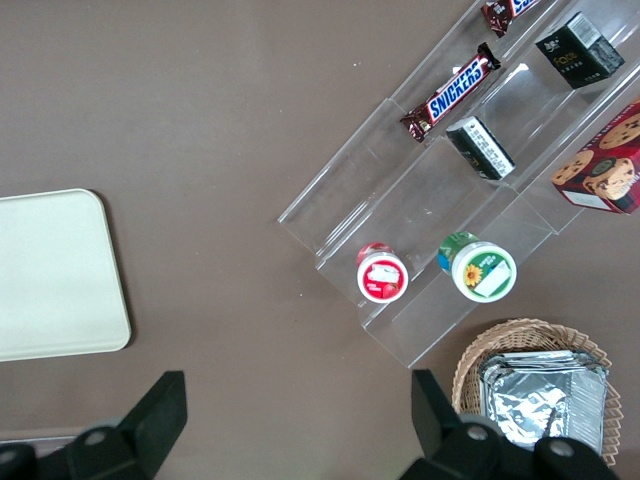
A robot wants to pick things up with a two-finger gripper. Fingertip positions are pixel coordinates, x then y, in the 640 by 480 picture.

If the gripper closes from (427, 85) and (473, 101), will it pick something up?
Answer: Yes

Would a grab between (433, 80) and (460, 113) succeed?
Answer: No

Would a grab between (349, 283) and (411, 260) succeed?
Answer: Yes

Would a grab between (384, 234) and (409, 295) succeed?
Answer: Yes

